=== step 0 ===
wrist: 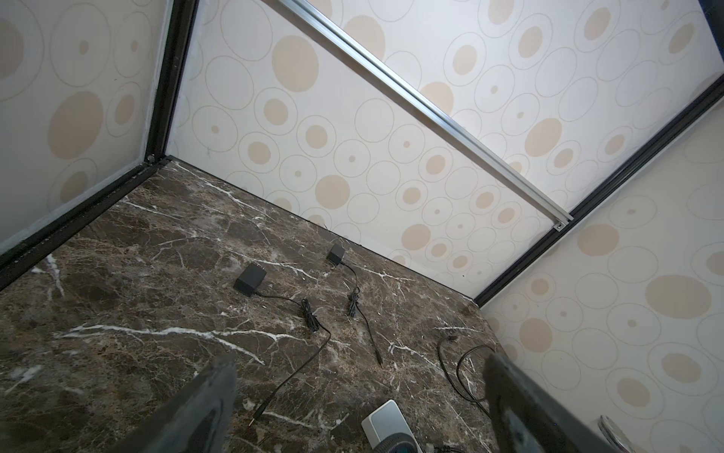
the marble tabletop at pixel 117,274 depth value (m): 0.363
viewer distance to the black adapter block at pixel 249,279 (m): 0.454
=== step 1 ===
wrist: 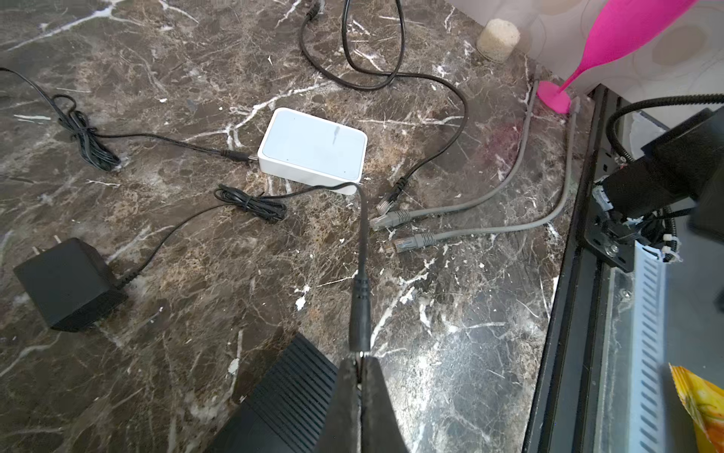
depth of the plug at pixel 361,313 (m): 0.096
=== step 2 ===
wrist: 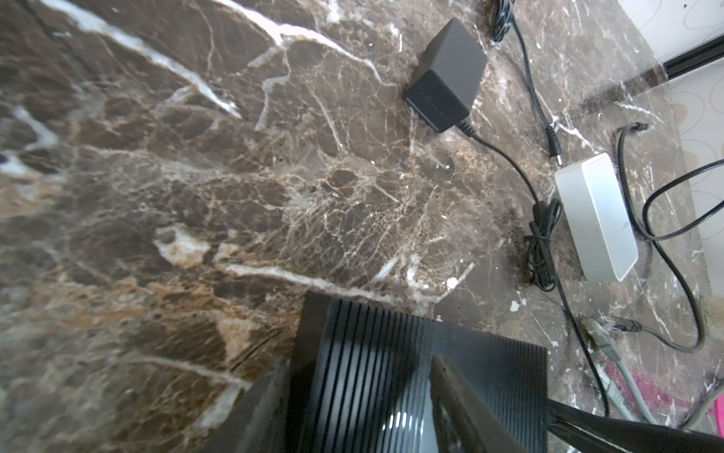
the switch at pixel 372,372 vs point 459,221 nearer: switch at pixel 372,372
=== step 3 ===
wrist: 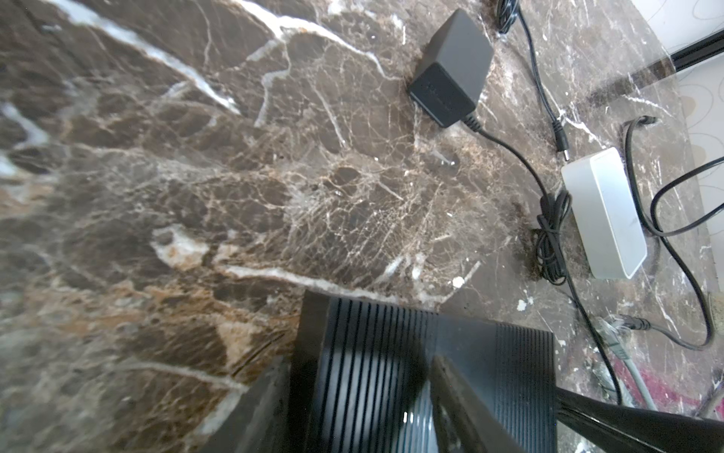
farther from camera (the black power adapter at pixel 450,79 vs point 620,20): point 620,20
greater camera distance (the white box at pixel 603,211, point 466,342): white box at pixel 603,211
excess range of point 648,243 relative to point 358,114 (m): 0.184
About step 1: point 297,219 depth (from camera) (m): 0.250
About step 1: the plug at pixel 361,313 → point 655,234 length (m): 0.463
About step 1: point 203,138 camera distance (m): 0.264
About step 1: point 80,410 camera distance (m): 0.164
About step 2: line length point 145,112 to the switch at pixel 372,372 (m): 0.121
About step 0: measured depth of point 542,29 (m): 0.599
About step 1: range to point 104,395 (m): 0.169
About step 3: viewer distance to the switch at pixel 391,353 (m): 0.090
